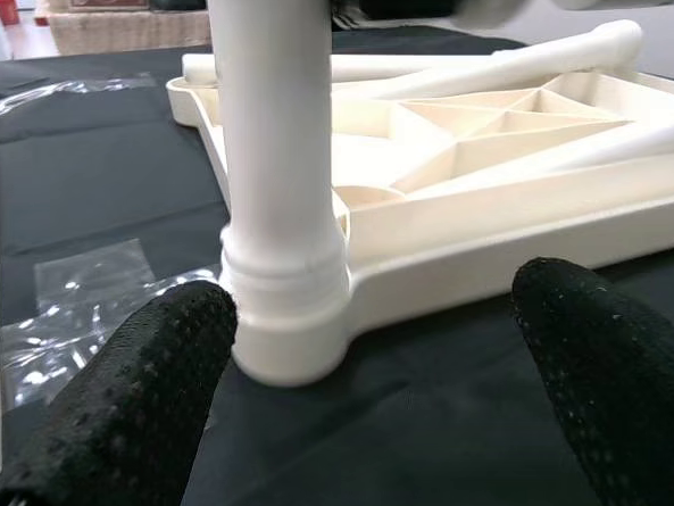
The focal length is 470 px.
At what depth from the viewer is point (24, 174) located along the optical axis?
0.339 metres

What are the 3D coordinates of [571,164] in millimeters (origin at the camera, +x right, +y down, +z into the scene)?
(108, -41, 211)

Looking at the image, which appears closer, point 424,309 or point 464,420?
point 464,420

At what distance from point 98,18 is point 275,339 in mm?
1259

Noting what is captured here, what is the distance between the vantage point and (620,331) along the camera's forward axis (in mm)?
68

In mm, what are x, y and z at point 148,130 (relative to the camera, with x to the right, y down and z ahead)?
(-169, -110, 417)

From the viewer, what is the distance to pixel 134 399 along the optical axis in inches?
2.43

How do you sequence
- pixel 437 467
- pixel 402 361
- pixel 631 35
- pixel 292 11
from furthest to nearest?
pixel 631 35 → pixel 402 361 → pixel 437 467 → pixel 292 11

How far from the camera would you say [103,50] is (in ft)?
3.794

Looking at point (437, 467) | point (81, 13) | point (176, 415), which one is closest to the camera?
point (176, 415)

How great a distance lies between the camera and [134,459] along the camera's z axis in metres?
0.060

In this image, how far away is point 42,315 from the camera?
0.213 metres

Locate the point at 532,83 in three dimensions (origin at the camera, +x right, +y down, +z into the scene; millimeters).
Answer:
(172, -149, 402)

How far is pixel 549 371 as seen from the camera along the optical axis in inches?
3.34

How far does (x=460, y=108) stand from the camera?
32.7cm

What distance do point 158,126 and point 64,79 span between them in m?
0.231

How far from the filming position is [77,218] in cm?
28.7

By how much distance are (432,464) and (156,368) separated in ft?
0.382

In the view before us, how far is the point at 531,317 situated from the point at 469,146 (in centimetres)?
19.6

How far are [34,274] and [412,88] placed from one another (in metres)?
0.292

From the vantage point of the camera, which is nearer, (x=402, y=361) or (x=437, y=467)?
(x=437, y=467)

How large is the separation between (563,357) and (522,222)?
0.400ft

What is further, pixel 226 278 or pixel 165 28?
pixel 165 28
